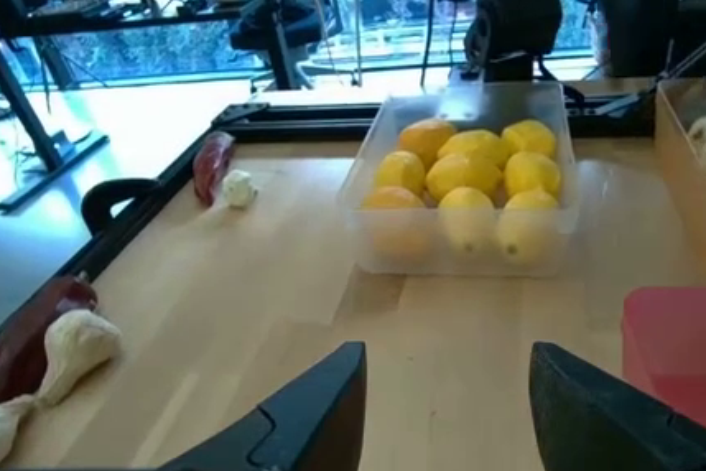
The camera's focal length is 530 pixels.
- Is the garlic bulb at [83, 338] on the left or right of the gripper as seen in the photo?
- Left
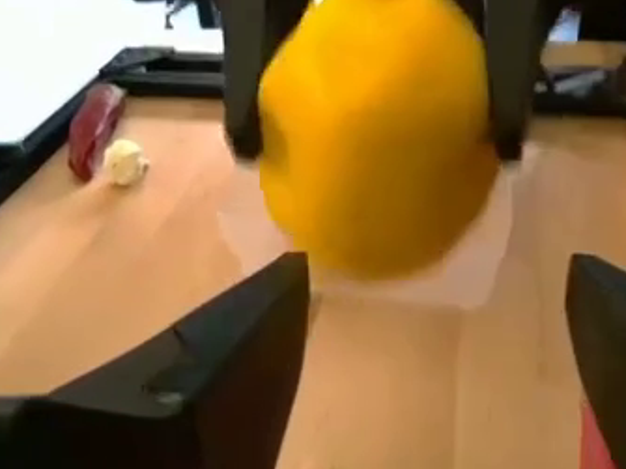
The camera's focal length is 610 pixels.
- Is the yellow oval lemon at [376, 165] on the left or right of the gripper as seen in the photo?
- Left
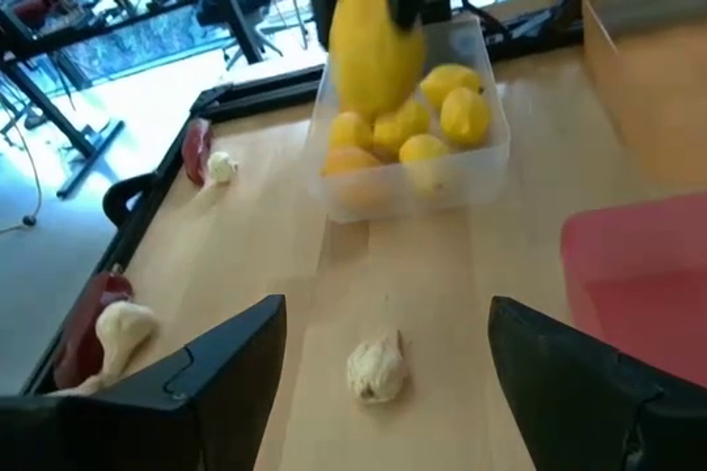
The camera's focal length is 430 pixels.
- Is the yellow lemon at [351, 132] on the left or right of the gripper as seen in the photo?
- Left
